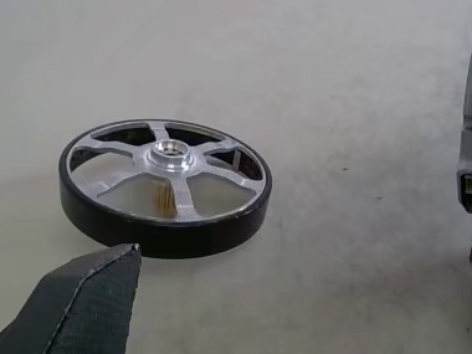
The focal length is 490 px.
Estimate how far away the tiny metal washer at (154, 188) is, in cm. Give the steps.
True size ~ 7.5 cm
Opposite edges: (60, 188), (270, 188)
Apparent size = 270 - 60 = 210 px
Depth = focal length * true size / apparent size = 490 * 7.5 / 210 = 17.5 cm
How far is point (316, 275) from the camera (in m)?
0.179
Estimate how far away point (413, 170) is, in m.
0.217
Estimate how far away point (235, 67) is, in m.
0.285
